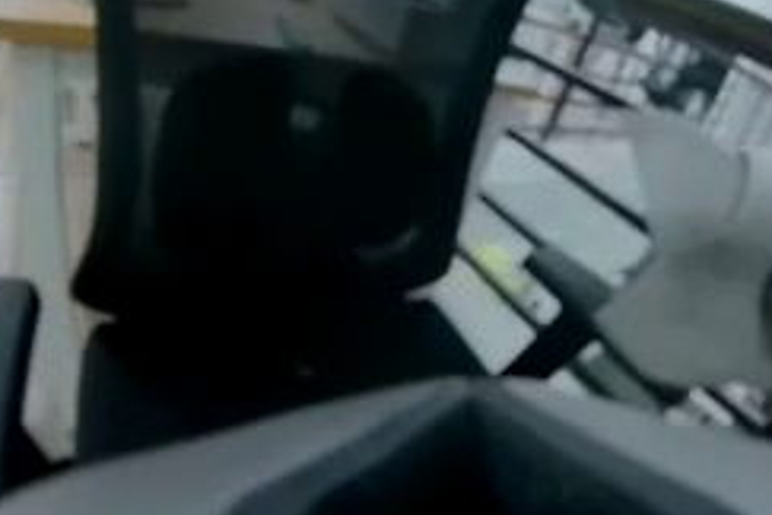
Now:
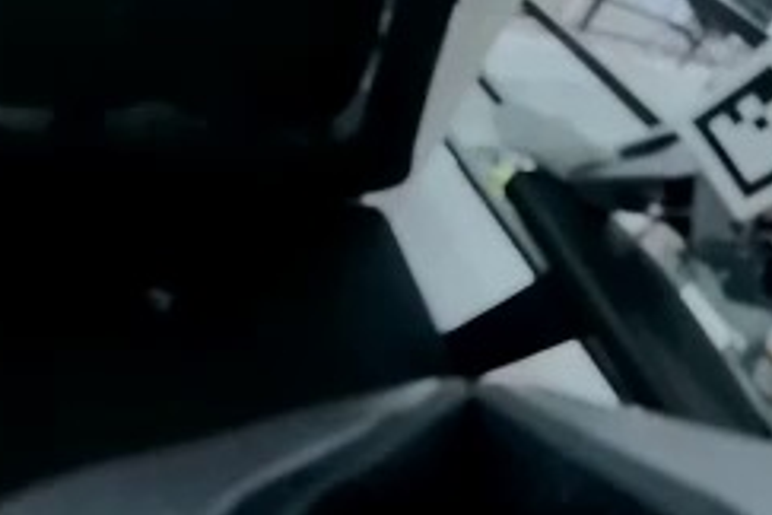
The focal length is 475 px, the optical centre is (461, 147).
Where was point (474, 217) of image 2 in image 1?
[487, 305]
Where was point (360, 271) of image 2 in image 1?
[421, 341]
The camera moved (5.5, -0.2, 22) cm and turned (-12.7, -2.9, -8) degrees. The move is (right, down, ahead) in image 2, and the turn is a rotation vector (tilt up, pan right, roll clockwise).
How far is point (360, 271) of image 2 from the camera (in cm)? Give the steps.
In image 1: (421, 341)
Lens distortion: too large to triangulate
Estimated depth ≈ 43.8 cm
